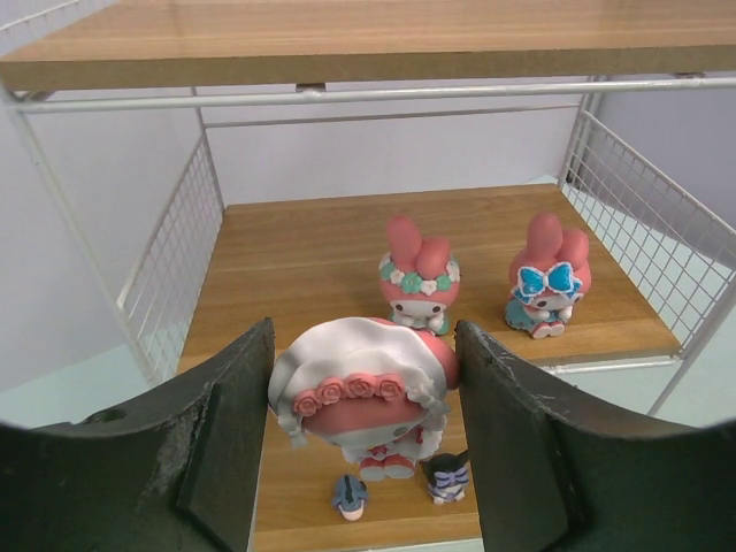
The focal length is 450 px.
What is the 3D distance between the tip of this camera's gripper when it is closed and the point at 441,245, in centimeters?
9.4

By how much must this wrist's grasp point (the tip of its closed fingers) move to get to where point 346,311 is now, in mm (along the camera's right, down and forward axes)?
(-14, 2, 136)

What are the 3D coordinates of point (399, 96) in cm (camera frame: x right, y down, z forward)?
(0.9, -6.2, 15.1)

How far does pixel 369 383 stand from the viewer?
0.114m

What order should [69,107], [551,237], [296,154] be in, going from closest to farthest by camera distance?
1. [69,107]
2. [551,237]
3. [296,154]

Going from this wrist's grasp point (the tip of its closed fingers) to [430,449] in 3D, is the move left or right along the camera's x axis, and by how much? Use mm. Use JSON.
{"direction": "right", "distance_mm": 21}

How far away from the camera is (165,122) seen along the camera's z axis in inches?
18.56

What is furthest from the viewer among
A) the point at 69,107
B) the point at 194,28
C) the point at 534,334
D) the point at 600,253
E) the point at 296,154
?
the point at 296,154

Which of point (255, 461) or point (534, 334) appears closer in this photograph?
point (255, 461)

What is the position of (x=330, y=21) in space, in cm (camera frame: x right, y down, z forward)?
(-1.6, -10.1, 17.4)

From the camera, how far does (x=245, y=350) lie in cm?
11.5

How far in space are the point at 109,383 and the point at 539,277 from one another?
0.528 metres

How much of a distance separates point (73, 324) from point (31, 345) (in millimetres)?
48

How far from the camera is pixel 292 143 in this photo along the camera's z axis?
56.8cm

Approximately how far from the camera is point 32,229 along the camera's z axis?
457mm

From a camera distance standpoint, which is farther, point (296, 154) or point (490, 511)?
point (296, 154)

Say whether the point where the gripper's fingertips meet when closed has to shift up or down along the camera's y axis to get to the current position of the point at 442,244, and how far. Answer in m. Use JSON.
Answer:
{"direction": "up", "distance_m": 0.036}

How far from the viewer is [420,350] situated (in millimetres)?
122

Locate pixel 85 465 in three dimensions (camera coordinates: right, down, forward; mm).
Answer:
(-32, 21, 50)

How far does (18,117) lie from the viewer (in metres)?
0.143

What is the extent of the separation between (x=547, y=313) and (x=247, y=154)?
422 millimetres

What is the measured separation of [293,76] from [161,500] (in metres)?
0.122

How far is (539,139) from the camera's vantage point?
0.843 m

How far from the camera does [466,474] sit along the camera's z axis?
39.7cm

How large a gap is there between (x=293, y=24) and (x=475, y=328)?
0.131 m

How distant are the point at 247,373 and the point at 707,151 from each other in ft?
2.835
